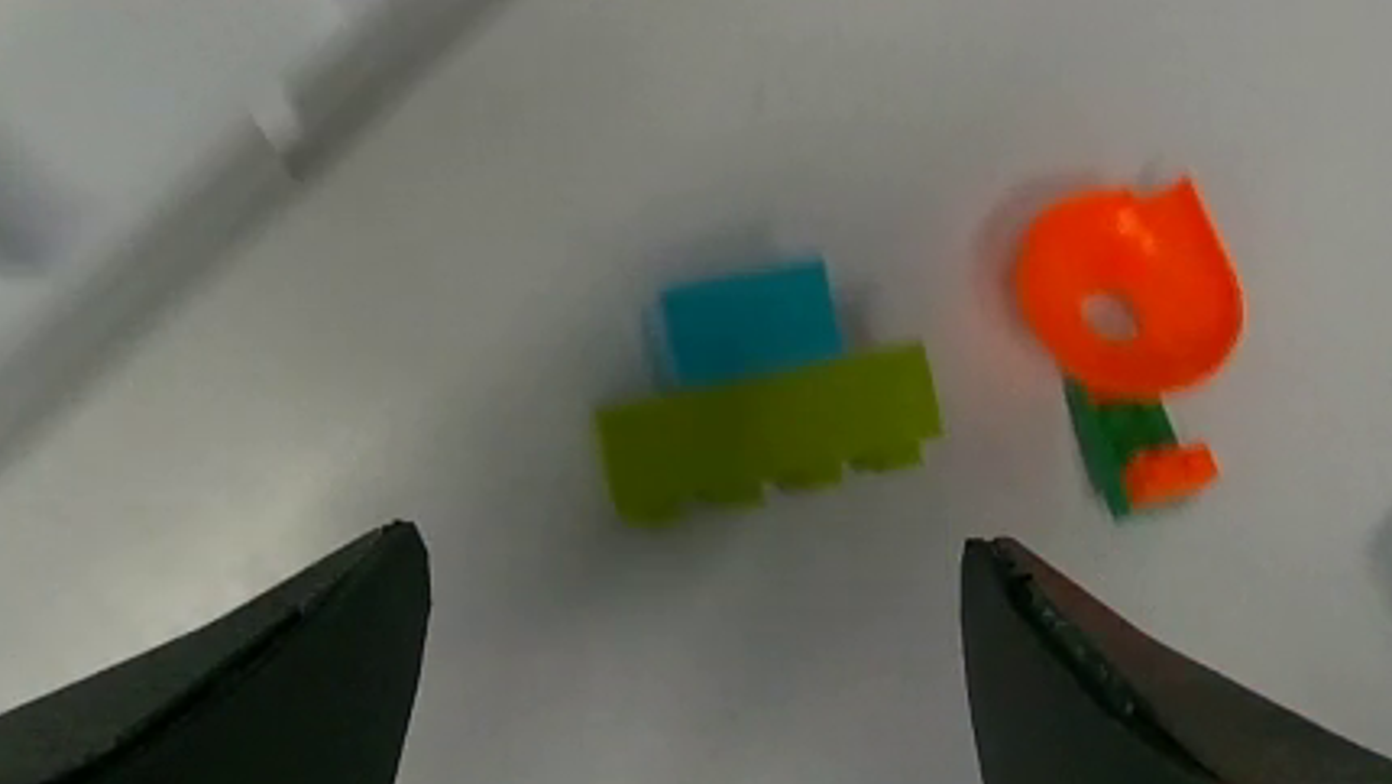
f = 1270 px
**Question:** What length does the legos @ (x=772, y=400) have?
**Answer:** 60 millimeters

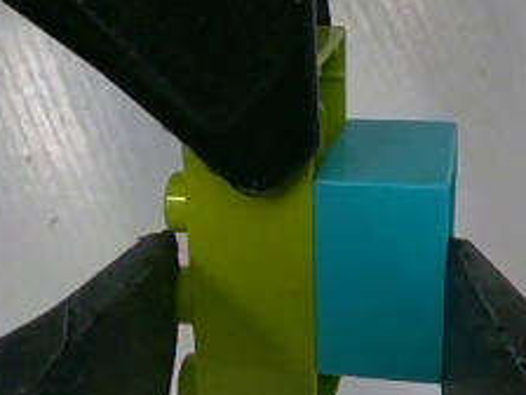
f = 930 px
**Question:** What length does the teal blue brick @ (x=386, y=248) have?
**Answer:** 40 millimeters

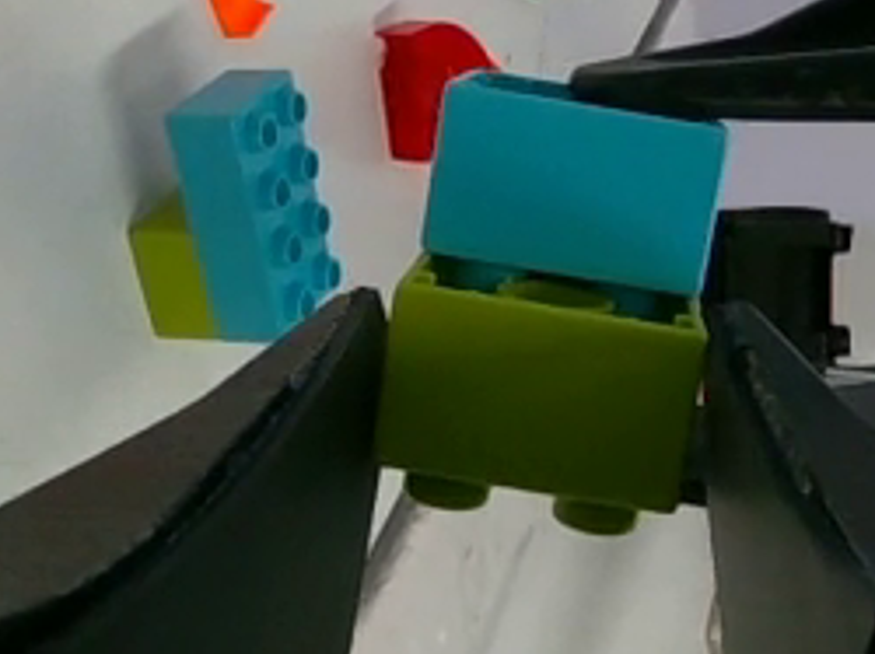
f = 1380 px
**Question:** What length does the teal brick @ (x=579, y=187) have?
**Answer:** 31 millimeters

